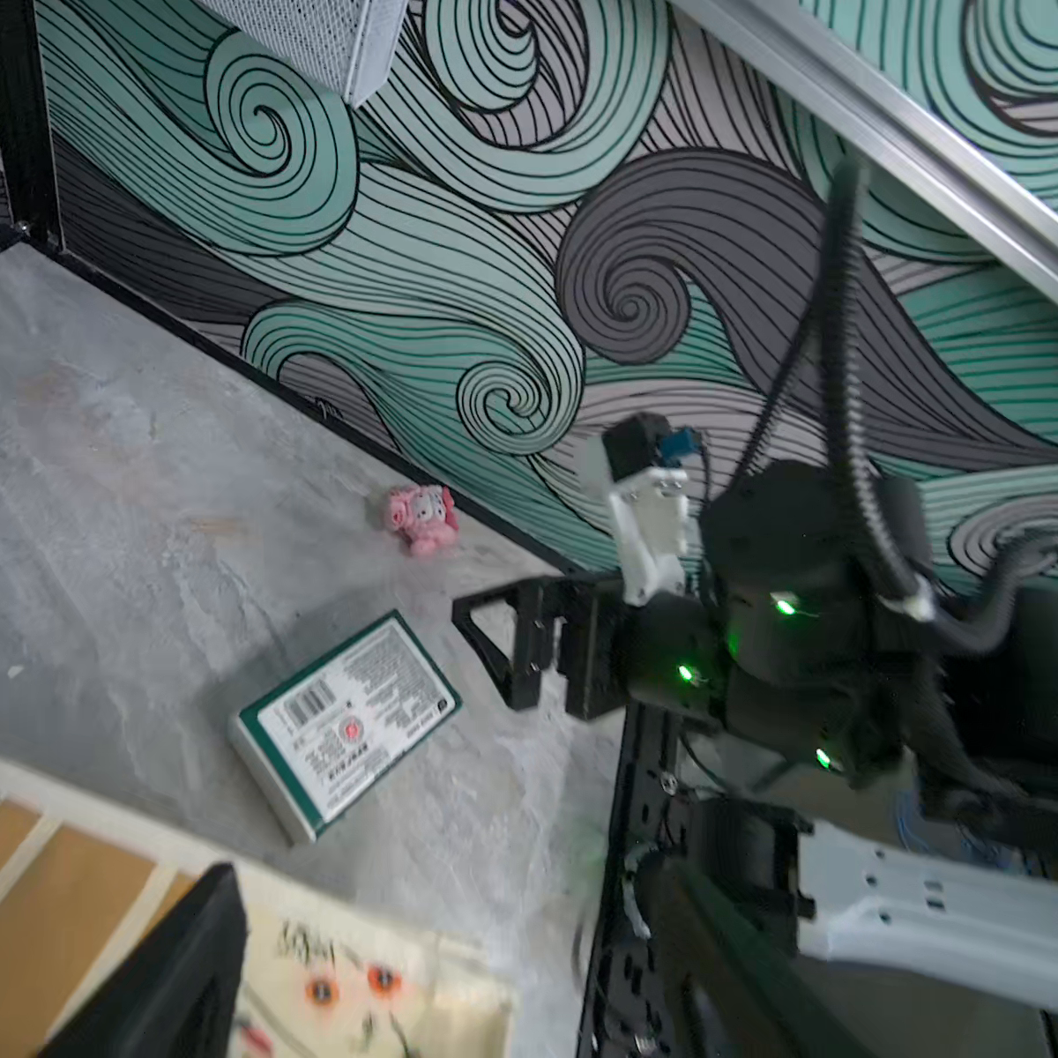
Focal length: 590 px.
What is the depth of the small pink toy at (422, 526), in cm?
52.3
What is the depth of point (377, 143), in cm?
47.4
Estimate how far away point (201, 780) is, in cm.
40.8
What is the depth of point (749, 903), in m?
0.367
